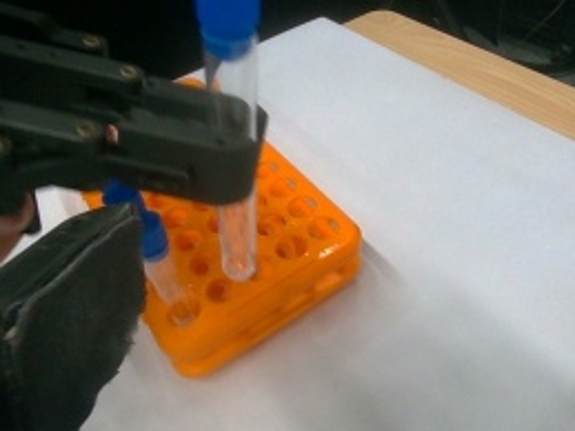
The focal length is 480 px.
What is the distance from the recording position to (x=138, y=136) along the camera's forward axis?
0.134 m

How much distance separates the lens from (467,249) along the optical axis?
1.033 ft

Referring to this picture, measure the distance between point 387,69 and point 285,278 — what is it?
30.2 centimetres

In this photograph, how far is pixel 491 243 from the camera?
315 millimetres

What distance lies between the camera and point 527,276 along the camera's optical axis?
29.4 centimetres

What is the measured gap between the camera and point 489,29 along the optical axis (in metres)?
1.424

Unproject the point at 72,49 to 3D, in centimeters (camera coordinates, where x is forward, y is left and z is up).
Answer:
(16.7, 7.3, 5.7)

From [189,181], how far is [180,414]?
17.8cm

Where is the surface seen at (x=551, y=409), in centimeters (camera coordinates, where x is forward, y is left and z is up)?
(23.9, -13.5, -9.9)

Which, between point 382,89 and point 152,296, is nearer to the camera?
point 152,296

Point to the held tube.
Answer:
(236, 76)

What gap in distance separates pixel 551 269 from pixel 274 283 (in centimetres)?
17.6

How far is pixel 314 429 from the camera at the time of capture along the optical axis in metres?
0.254

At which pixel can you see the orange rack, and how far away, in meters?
[285, 263], 0.268 meters

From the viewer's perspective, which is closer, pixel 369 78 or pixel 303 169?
pixel 303 169

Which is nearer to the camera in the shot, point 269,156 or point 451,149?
point 269,156

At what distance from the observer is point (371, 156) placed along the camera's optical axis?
1.291 ft

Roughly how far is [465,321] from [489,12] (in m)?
1.393

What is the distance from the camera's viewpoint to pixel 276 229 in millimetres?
294
